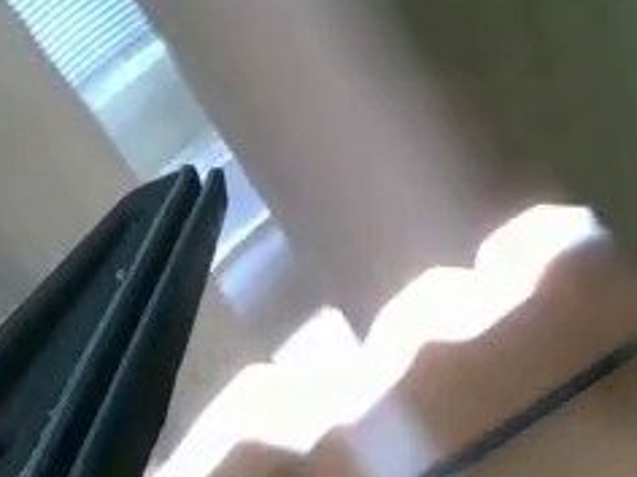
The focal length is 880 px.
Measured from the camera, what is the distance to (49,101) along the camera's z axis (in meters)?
0.720

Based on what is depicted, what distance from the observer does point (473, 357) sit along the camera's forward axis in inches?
39.81

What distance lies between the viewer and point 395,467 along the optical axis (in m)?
0.960

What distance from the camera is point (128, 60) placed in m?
0.718

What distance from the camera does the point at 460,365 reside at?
1010 millimetres

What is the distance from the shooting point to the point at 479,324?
3.386ft

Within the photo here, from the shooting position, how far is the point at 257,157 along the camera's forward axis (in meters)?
0.809

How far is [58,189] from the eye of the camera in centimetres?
76.8

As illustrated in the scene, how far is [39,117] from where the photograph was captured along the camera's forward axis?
2.384ft
